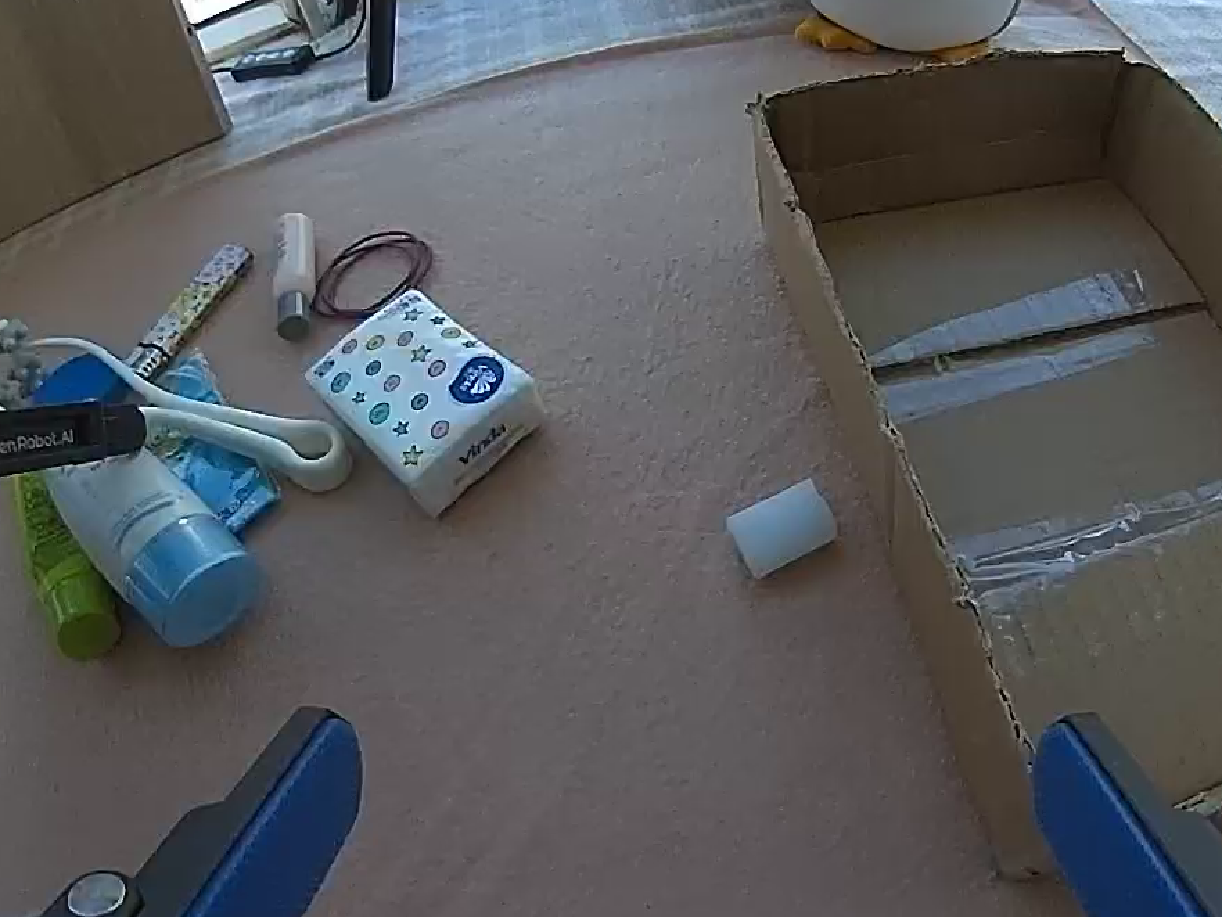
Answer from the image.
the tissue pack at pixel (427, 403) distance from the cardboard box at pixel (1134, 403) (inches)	9.4
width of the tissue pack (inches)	2.1
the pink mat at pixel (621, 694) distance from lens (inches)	9.5
